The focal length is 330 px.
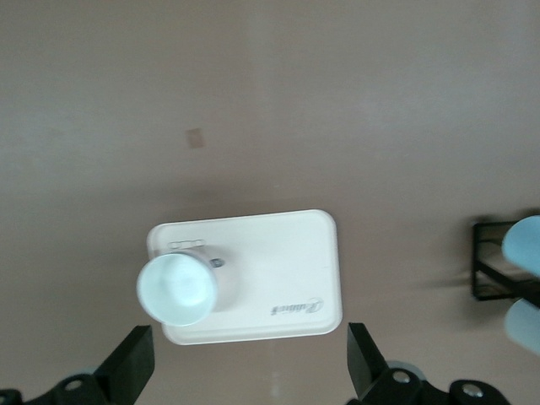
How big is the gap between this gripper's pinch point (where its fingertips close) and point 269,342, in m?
0.45

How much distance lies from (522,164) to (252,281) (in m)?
0.47

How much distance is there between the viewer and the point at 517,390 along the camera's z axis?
579 millimetres

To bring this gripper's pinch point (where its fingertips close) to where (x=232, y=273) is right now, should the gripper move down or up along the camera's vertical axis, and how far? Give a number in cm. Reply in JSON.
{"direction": "down", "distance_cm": 5.2}

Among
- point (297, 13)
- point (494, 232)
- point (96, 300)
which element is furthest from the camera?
point (96, 300)

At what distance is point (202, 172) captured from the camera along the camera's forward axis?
1.716 ft

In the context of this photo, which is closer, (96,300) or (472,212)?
(472,212)

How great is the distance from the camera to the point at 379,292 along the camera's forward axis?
55.3 cm

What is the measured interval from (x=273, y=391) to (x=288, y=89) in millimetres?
527

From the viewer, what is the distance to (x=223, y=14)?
1.567 ft

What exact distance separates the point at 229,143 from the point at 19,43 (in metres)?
0.35

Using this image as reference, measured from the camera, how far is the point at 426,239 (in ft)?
1.75

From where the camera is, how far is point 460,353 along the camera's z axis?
570 mm

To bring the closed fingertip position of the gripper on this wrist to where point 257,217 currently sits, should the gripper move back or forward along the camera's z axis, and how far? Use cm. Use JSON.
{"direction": "forward", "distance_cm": 36.9}

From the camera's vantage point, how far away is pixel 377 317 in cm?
56.2

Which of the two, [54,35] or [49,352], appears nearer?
[54,35]

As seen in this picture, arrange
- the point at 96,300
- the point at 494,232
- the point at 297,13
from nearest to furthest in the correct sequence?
the point at 297,13 < the point at 494,232 < the point at 96,300

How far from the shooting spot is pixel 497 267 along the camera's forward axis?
0.53 m

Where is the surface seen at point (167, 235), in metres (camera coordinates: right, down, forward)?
(-0.175, 0.049, 0.543)

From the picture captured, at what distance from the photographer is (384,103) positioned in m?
0.49

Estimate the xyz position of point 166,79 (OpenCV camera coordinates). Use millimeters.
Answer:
(-162, -193, 497)

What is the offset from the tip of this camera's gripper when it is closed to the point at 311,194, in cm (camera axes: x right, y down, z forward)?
(7.3, -8.1, 36.1)

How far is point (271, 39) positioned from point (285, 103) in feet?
0.31

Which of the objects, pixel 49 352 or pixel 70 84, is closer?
pixel 70 84

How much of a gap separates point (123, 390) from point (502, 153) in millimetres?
583

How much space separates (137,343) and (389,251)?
0.48 metres

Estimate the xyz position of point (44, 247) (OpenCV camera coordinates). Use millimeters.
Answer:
(-391, 71, 555)
